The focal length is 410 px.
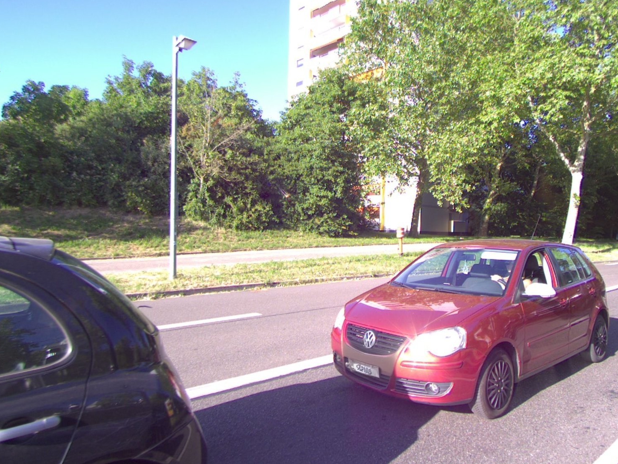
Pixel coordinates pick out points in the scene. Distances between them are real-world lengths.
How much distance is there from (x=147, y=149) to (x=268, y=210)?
7.02m

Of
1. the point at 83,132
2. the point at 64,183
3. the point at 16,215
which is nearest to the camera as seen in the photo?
the point at 16,215

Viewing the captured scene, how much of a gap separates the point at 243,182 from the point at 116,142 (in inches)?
286

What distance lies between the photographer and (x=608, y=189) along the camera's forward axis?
51.3 meters

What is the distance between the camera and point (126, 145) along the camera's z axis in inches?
872

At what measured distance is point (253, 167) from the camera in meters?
23.9

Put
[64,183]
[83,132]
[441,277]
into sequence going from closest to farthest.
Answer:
[441,277] < [64,183] < [83,132]

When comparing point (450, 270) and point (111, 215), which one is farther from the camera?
point (111, 215)

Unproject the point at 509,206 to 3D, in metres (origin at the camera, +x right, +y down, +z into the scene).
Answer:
(19.68, -2.39, 40.06)

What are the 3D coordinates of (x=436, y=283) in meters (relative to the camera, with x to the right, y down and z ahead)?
(1.59, 0.62, 5.09)

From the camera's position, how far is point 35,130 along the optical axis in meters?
19.3

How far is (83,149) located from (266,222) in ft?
32.3

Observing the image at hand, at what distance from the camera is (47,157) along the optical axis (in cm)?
1893

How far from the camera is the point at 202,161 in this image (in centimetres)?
2123

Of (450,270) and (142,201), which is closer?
(450,270)

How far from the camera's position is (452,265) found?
17.8 feet

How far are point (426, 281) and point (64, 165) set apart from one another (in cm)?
2030

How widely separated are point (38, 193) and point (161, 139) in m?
6.38

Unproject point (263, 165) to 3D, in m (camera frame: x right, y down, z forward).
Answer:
(-2.55, -3.67, 23.81)

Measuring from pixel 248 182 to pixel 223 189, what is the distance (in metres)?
1.50

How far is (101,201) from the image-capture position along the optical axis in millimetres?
20583

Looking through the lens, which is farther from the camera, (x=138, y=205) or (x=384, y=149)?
(x=384, y=149)

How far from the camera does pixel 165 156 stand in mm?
21600
